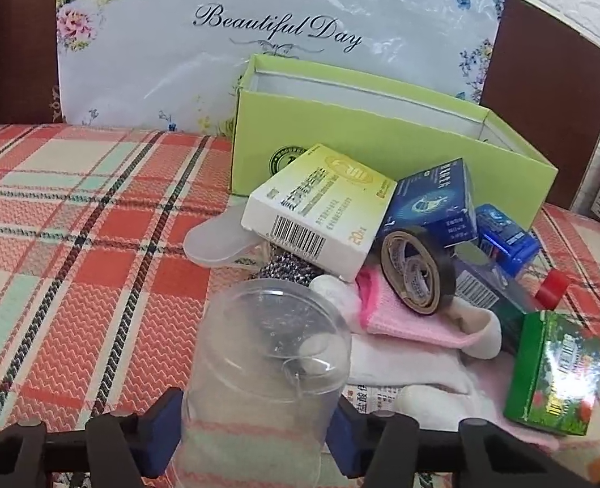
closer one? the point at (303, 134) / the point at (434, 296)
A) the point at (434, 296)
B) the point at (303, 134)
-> A)
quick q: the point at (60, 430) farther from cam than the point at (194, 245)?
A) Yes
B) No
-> B)
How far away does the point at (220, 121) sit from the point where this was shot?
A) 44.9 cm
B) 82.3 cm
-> A)
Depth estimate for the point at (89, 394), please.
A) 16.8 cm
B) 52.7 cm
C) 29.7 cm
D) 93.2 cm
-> A)
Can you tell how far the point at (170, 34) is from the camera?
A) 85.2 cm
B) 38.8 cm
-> B)
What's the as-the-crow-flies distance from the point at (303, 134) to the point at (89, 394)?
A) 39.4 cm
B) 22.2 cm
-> B)
